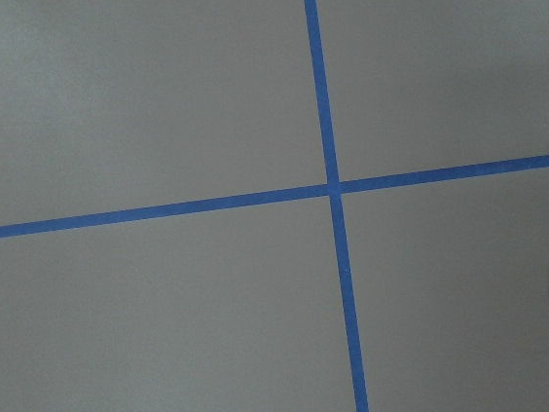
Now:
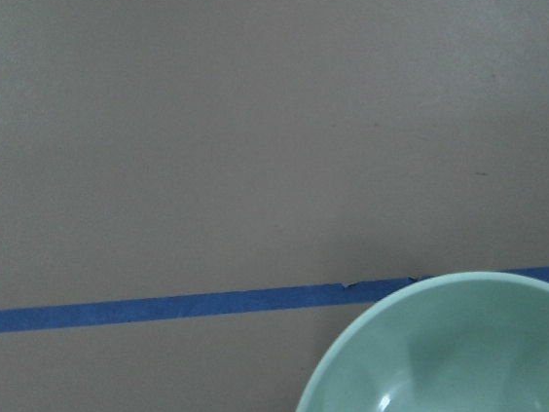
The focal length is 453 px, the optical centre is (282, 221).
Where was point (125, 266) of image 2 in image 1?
[488, 144]
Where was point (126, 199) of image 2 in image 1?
[484, 106]
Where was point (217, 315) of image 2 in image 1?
[543, 167]
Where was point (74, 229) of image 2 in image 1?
[456, 125]
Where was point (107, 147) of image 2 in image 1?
[469, 76]
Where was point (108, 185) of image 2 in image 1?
[472, 99]
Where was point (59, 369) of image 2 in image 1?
[460, 200]
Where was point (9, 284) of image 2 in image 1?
[425, 158]
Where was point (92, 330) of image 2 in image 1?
[475, 179]
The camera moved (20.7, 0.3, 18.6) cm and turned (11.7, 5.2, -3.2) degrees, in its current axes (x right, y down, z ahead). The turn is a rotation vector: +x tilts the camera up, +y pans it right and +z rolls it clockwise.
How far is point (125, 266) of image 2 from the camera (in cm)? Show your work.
Match in image 1: (488, 144)
Lens distortion: small
Without the rotation = (488, 144) rotated by (-11.7, -5.2, 3.2) degrees = (439, 248)
Disparity in x = 439 - 125 = 314 px
Pixels from centre = 439 - 282 = 157 px
Depth = (focal length * move right - pixels from centre * move ahead) / disparity = (453 * 20.7 - 157 * 18.6) / 314 = (9377.1 - 2920.2) / 314 = 6456.9 / 314 = 20.6 cm
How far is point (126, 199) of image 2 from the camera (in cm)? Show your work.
Match in image 1: (484, 106)
Lens distortion: small
Without the rotation = (484, 106) rotated by (-11.7, -5.2, 3.2) degrees = (435, 213)
Disparity in x = 435 - 126 = 309 px
Pixels from centre = 435 - 282 = 153 px
Depth = (focal length * move right - pixels from centre * move ahead) / disparity = (453 * 20.7 - 153 * 18.6) / 309 = (9377.1 - 2845.8) / 309 = 6531.3 / 309 = 21.1 cm
